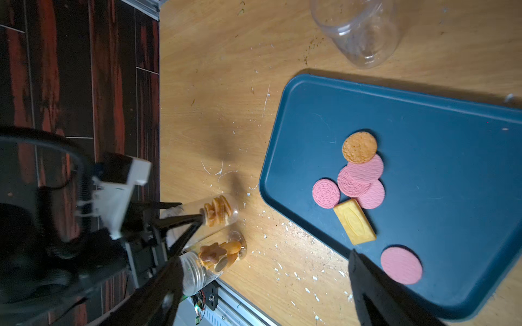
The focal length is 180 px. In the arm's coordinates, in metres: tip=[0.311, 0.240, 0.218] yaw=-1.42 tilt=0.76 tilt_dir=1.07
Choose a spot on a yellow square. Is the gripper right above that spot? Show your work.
Yellow square: pixel (350, 215)
Going straight down, the gripper lands at: (351, 197)
Gap right in the image ≈ -0.001 m
Gap up in the image ≈ -0.024 m
Image right, in the arm's axes = (cos(yaw), sin(yaw)) = (cos(-1.42), sin(-1.42)) = (0.150, -0.989)
Image up, in the arm's axes = (-sin(yaw), cos(yaw)) = (0.989, 0.150)
Move = gap right × image right + gap up × image up = -0.001 × (0.150, -0.989) + (-0.024) × (0.989, 0.150) = (-0.024, -0.003) m
Target = tip + move = (0.311, 0.240) + (-0.024, -0.003) = (0.287, 0.237) m
Distance to move = √((-0.024)² + (-0.003)²) = 0.024 m
Lined up (within 0.02 m)? 0.024 ≥ 0.02, so no
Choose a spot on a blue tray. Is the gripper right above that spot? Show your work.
Blue tray: pixel (450, 152)
Going straight down, the gripper lands at: (351, 197)
Gap right in the image ≈ 0.097 m
Gap up in the image ≈ 0.058 m
Image right, in the arm's axes = (cos(yaw), sin(yaw)) = (cos(-1.42), sin(-1.42)) = (0.150, -0.989)
Image up, in the arm's axes = (-sin(yaw), cos(yaw)) = (0.989, 0.150)
Move = gap right × image right + gap up × image up = 0.097 × (0.150, -0.989) + 0.058 × (0.989, 0.150) = (0.072, -0.087) m
Target = tip + move = (0.311, 0.240) + (0.072, -0.087) = (0.383, 0.153) m
Distance to move = √(0.072² + (-0.087)²) = 0.113 m
Lined up (within 0.02 m)? 0.113 ≥ 0.02, so no
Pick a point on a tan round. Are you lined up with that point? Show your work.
Tan round: pixel (359, 146)
Going straight down, the gripper lands at: (351, 197)
Gap right in the image ≈ 0.008 m
Gap up in the image ≈ 0.066 m
Image right, in the arm's axes = (cos(yaw), sin(yaw)) = (cos(-1.42), sin(-1.42)) = (0.150, -0.989)
Image up, in the arm's axes = (-sin(yaw), cos(yaw)) = (0.989, 0.150)
Move = gap right × image right + gap up × image up = 0.008 × (0.150, -0.989) + 0.066 × (0.989, 0.150) = (0.066, 0.002) m
Target = tip + move = (0.311, 0.240) + (0.066, 0.002) = (0.377, 0.242) m
Distance to move = √(0.066² + 0.002²) = 0.066 m
Lined up (within 0.02 m)? 0.066 ≥ 0.02, so no
